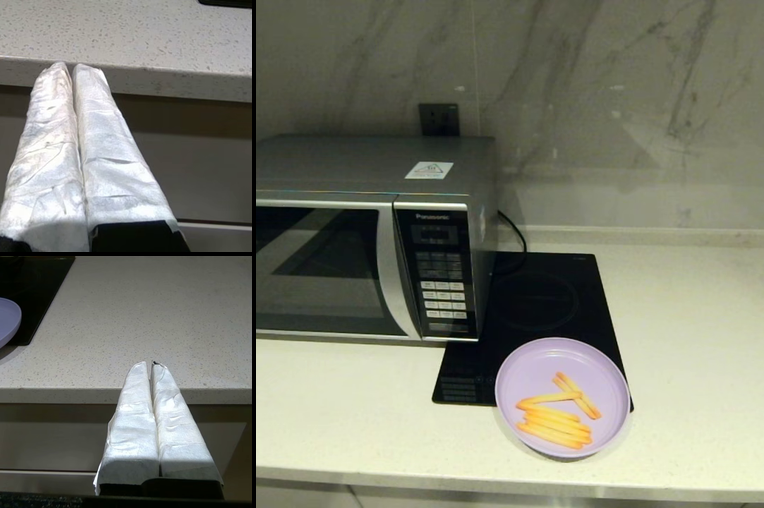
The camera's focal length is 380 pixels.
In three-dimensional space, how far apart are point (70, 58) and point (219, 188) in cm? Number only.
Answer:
36.1
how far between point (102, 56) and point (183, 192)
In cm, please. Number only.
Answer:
33.2
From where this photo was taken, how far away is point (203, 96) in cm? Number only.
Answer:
40.2
